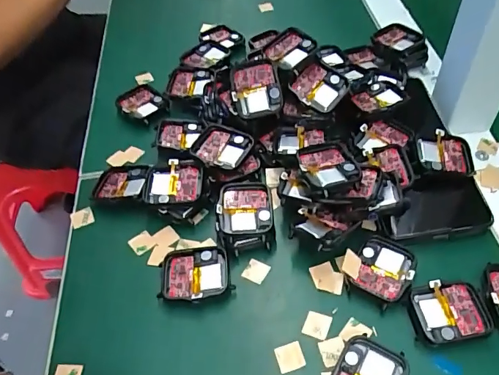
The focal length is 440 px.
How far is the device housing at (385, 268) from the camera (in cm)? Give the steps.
Endpoints: (410, 252), (382, 308)
Actual size ≈ 4.1 cm
Size in the image = √((410 - 382)² + (308 - 252)²) = 63 px
Distance from the camera = focal length · actual size / size in the image = 440 · 4.1 / 63 = 28.6 cm
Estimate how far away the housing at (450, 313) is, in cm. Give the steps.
Endpoints: (408, 313), (488, 313)
Actual size ≈ 4.8 cm
Size in the image = 488 - 408 = 80 px
Distance from the camera = focal length · actual size / size in the image = 440 · 4.8 / 80 = 26.4 cm
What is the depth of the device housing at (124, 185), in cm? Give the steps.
Endpoints: (92, 198), (149, 166)
Actual size ≈ 5.0 cm
Size in the image = √((149 - 92)² + (198 - 166)²) = 65 px
Distance from the camera = focal length · actual size / size in the image = 440 · 5.0 / 65 = 33.8 cm
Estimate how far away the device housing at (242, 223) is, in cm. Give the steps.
Endpoints: (237, 182), (237, 256)
Actual size ≈ 5.2 cm
Size in the image = 256 - 182 = 74 px
Distance from the camera = focal length · actual size / size in the image = 440 · 5.2 / 74 = 30.9 cm
